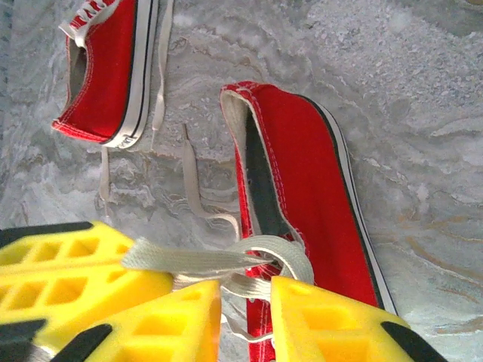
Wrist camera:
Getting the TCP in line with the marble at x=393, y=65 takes 9.3 centimeters right and 5.9 centimeters up.
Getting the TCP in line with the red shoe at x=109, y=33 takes 12.6 centimeters left and 8.1 centimeters up.
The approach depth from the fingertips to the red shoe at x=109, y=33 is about 24.0 centimeters.
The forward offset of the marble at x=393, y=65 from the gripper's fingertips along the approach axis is 12.4 centimeters.
